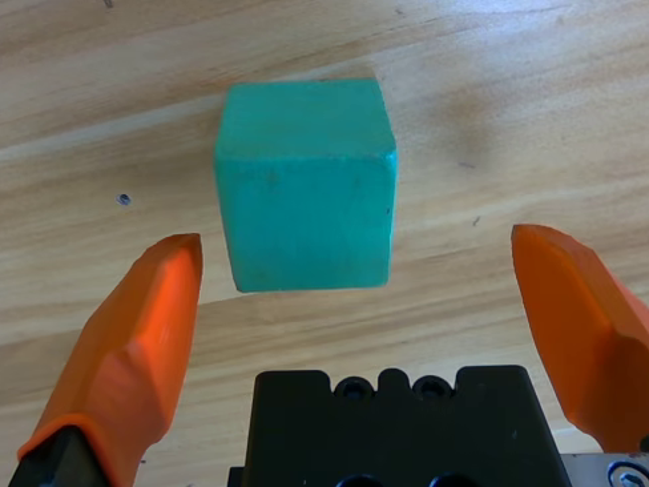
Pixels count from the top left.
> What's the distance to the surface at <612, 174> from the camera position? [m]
About 0.167 m
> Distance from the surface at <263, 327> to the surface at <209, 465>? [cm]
About 11.3 cm
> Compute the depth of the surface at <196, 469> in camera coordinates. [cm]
About 28.0 cm
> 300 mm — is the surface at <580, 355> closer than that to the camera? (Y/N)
Y
